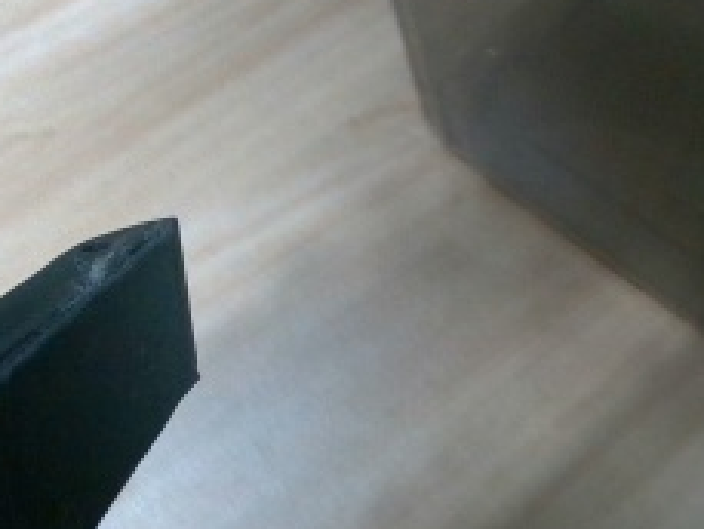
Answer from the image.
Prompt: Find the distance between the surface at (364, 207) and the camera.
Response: 0.176 m

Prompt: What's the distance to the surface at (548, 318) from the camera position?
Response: 0.154 m

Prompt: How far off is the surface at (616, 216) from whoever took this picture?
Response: 0.141 m

